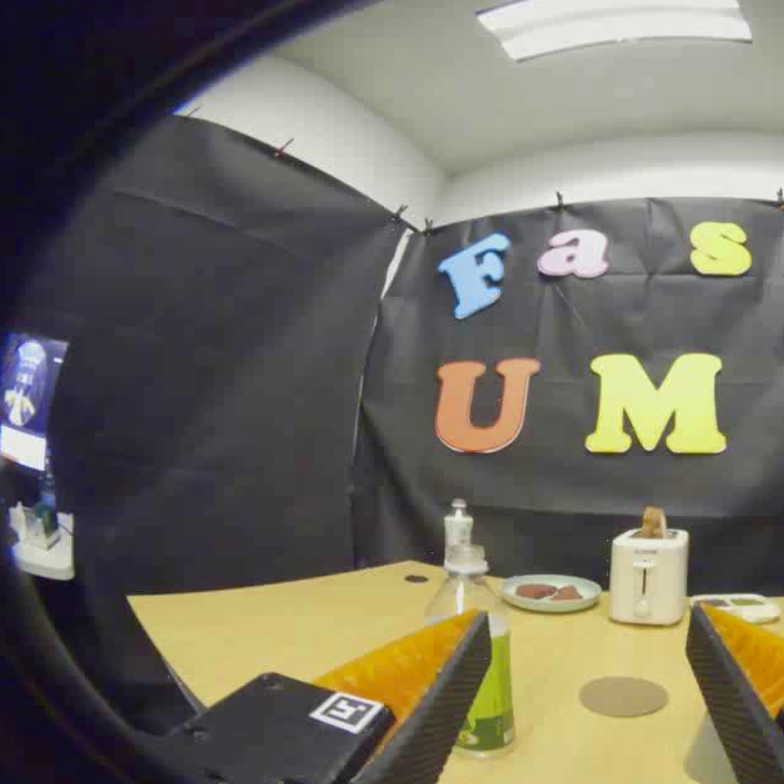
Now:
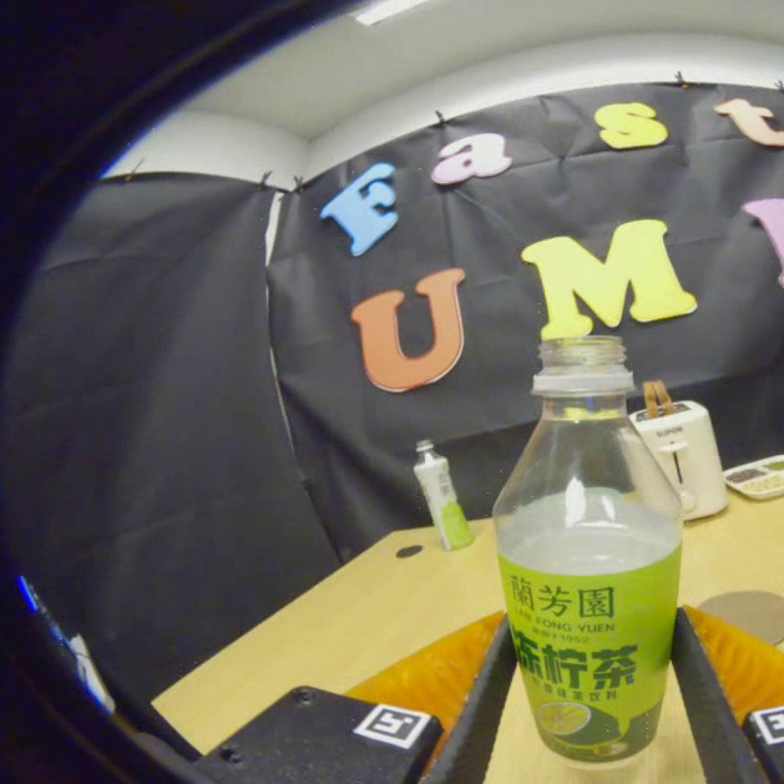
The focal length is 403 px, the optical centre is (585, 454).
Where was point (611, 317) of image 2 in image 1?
[648, 441]
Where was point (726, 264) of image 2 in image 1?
[763, 411]
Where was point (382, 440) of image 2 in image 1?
[428, 485]
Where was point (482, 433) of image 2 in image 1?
[512, 508]
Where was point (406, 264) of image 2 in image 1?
[495, 341]
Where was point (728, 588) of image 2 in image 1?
[629, 674]
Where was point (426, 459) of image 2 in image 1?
[457, 514]
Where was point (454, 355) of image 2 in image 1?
[509, 436]
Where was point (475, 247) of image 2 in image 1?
[555, 344]
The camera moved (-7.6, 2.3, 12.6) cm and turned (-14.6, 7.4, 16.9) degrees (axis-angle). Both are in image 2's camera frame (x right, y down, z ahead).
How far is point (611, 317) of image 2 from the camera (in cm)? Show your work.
Same point in image 1: (648, 441)
Lens distortion: too large to triangulate
Estimated depth ≈ 80.3 cm
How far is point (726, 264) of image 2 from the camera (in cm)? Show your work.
Same point in image 1: (763, 411)
Lens distortion: too large to triangulate
Estimated depth ≈ 74.9 cm
